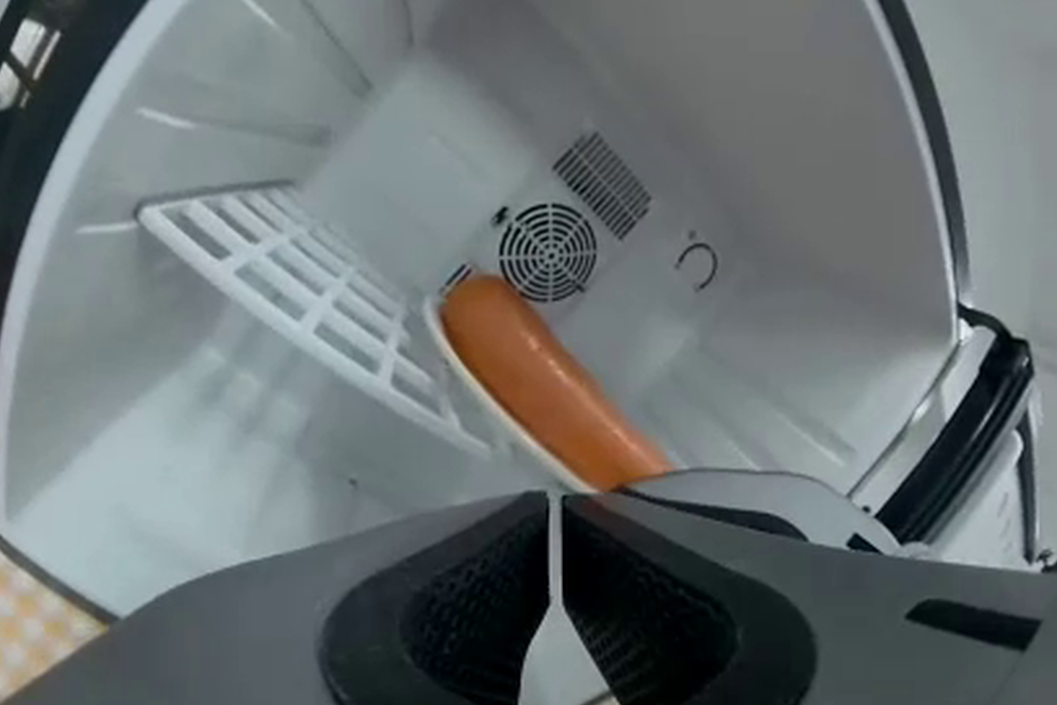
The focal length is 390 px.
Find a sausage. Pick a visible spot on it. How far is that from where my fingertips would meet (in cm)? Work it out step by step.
Where the fingertips would meet: pixel (575, 481), depth ≈ 11.0 cm
Sausage: pixel (498, 335), depth ≈ 19.8 cm
Forward = object depth - fingertip depth = 19.8 - 11.0 = 8.8 cm
Right of the fingertips ≈ -3.4 cm
Down from the fingertips ≈ -3.6 cm
Straight-line distance = sqrt(forward^2 + right^2 + down^2) = sqrt(8.8^2 + (-3.4)^2 + (-3.6)^2) = 10.1 cm
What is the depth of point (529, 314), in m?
0.213
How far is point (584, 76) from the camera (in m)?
0.278
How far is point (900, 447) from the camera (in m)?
0.198
